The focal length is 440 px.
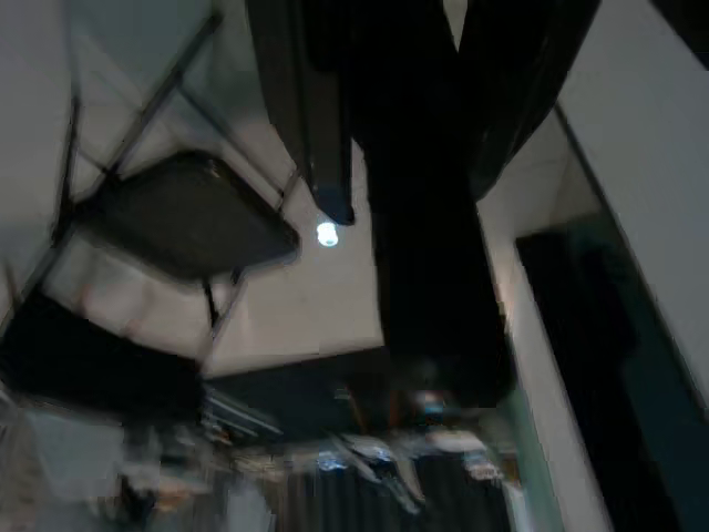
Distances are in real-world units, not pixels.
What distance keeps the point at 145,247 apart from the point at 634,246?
2.984 ft

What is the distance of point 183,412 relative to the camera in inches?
37.94

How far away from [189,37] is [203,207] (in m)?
0.377

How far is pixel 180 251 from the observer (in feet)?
3.015

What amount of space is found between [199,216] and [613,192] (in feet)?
2.449

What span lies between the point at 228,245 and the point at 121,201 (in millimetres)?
215

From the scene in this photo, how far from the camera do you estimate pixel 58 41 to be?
34.77 inches

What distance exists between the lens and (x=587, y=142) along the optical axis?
0.790m

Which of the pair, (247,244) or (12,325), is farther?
(247,244)

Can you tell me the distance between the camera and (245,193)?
0.810 m

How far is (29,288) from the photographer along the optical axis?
73.8 cm

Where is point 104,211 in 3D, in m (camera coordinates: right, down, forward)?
(-0.477, -0.120, 0.820)

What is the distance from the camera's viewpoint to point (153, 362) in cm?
90.7

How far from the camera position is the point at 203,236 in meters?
0.888

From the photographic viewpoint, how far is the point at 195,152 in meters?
0.753

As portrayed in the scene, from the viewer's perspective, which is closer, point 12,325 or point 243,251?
point 12,325

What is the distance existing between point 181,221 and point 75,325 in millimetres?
270

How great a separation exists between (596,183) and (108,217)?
0.919 metres

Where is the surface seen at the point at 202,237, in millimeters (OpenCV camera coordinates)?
(-316, -75, 890)

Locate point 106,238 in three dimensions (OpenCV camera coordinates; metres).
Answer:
(-0.503, -0.072, 0.873)
